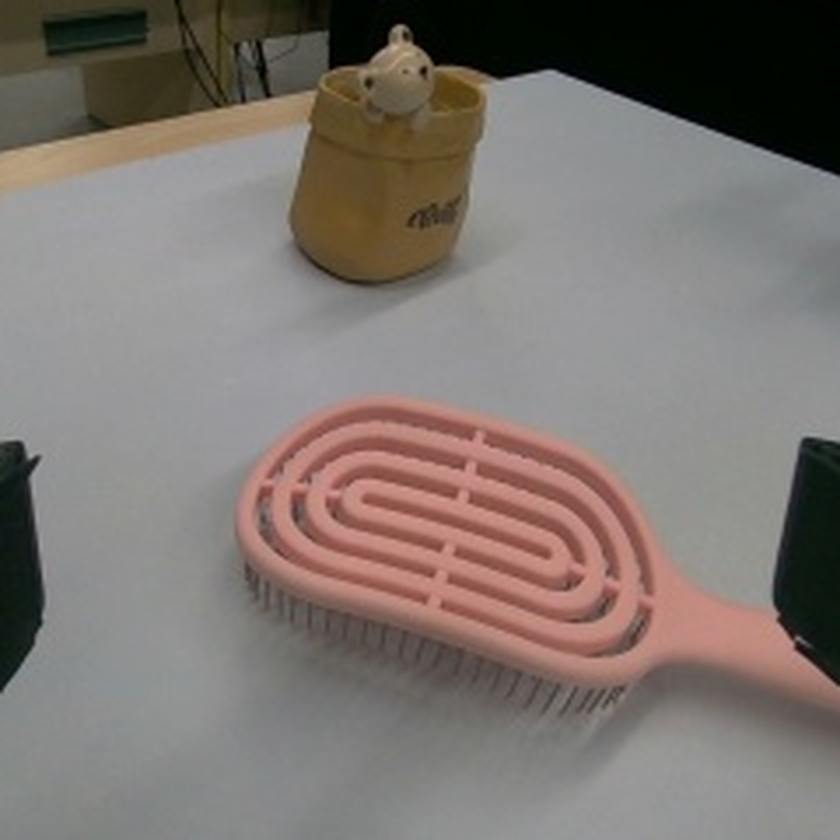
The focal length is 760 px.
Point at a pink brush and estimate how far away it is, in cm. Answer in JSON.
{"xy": [435, 530], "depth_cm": 19.7}
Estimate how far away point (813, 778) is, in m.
0.188
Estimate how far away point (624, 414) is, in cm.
29.6
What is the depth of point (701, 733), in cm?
19.5
